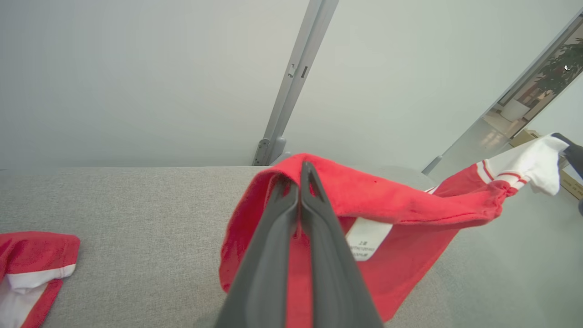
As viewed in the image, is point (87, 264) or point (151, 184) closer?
point (87, 264)

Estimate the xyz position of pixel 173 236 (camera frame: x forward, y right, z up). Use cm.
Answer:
(28.1, -15.0, -10.1)

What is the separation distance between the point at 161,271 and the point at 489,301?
0.56m

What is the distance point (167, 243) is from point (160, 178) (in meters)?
0.11

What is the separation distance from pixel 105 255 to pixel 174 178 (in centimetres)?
13.7

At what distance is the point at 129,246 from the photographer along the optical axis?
10.09 inches

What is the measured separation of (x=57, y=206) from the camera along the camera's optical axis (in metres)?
0.26

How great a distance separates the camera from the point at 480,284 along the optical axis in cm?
41.8

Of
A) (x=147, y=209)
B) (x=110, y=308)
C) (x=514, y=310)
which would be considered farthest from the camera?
(x=514, y=310)

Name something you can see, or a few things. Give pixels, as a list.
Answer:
- grey metal post (291,81)
- red cloth (401,205)
- white label (369,239)

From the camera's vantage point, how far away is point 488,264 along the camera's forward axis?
468 millimetres

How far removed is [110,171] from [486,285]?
0.70 metres

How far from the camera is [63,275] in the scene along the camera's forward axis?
20.8cm

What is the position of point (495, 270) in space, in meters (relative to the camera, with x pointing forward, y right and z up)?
(0.464, 0.445, -0.246)

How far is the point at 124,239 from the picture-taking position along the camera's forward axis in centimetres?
26.0

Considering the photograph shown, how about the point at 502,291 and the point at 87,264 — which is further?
the point at 502,291

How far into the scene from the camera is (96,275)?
0.739 feet

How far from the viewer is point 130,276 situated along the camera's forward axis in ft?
0.77
